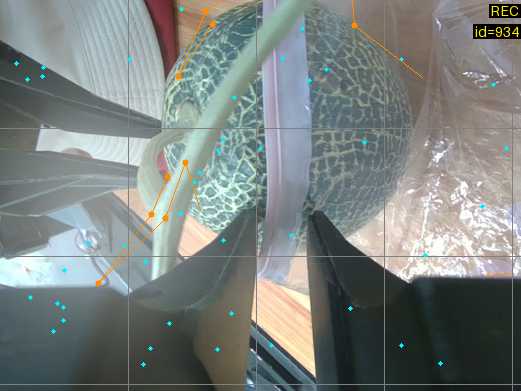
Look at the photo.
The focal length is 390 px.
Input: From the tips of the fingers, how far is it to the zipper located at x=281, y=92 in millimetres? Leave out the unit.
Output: 52
